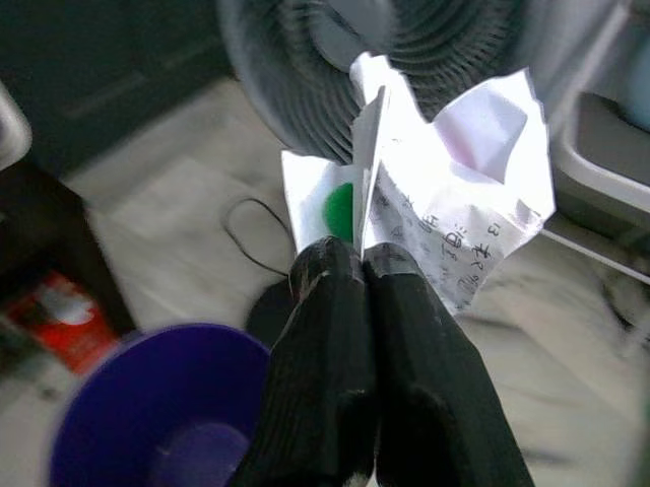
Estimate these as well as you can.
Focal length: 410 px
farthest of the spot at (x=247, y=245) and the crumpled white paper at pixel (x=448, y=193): spot at (x=247, y=245)
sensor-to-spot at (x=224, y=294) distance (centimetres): 90.4
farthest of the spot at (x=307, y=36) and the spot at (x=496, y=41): spot at (x=307, y=36)
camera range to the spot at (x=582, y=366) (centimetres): 91.8
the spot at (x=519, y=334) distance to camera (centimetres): 94.3
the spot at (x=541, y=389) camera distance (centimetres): 87.7
